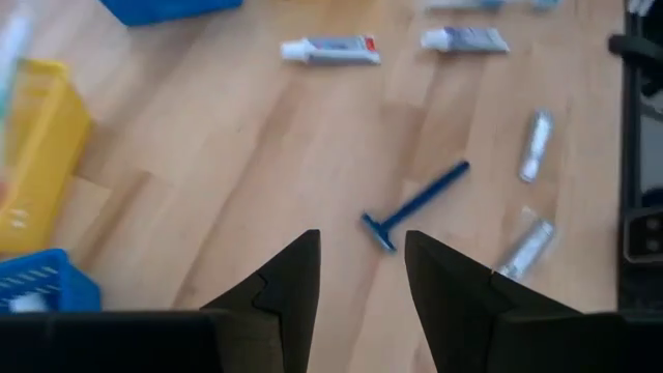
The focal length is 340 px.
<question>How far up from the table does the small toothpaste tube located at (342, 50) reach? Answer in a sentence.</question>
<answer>In this pose, the height of the small toothpaste tube located at (342, 50) is 20 mm.</answer>
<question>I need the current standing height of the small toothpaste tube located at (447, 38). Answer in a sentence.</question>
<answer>In this pose, the height of the small toothpaste tube located at (447, 38) is 20 mm.</answer>
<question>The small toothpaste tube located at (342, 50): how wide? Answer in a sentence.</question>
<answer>The small toothpaste tube located at (342, 50) is approximately 26 mm in width.</answer>
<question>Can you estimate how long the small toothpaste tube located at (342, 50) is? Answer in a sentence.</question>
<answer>The actual length of the small toothpaste tube located at (342, 50) is close to 98 mm.</answer>
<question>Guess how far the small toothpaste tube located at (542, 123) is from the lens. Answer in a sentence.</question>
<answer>The picture puts the small toothpaste tube located at (542, 123) at a depth of 324 mm.</answer>
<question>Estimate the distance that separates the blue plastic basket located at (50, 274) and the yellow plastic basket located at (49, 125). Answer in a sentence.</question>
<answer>Taking depth into account, the blue plastic basket located at (50, 274) and the yellow plastic basket located at (49, 125) are 108 mm apart.</answer>
